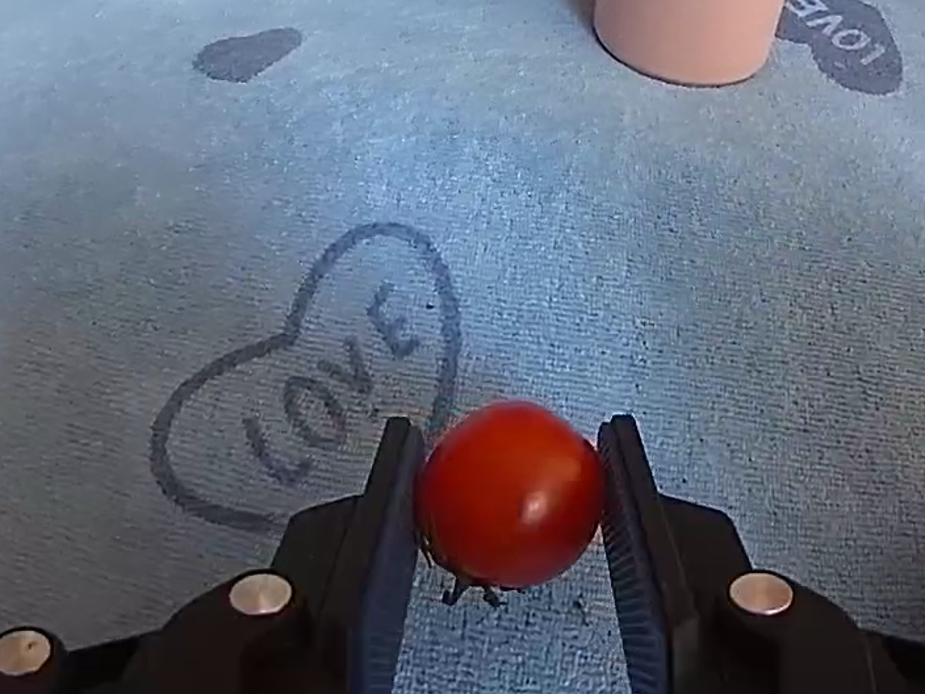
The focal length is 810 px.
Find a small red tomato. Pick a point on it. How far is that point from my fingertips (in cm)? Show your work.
Where the fingertips would meet: at (507, 443), depth ≈ 13.1 cm
Small red tomato: at (514, 490), depth ≈ 10.4 cm
Forward = object depth - fingertip depth = 10.4 - 13.1 = -2.7 cm
Right of the fingertips ≈ 0.1 cm
Down from the fingertips ≈ 0.0 cm
Straight-line distance = sqrt(forward^2 + right^2 + down^2) = sqrt((-2.7)^2 + 0.1^2 + 0.0^2) = 2.7 cm
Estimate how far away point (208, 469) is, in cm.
14.5
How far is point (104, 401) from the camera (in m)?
0.152
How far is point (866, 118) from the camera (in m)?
0.246
